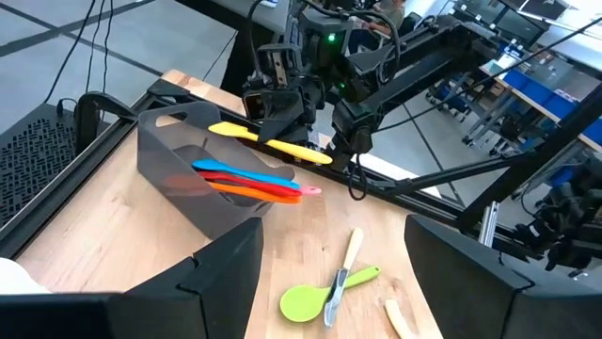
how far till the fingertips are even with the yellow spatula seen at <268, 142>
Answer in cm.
approx. 26.9 cm
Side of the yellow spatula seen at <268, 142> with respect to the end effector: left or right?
left
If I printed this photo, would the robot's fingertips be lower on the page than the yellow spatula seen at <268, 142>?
yes
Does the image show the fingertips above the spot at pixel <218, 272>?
yes
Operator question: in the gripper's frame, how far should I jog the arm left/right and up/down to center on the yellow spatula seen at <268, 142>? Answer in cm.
left: 5.4 cm, then down: 3.8 cm
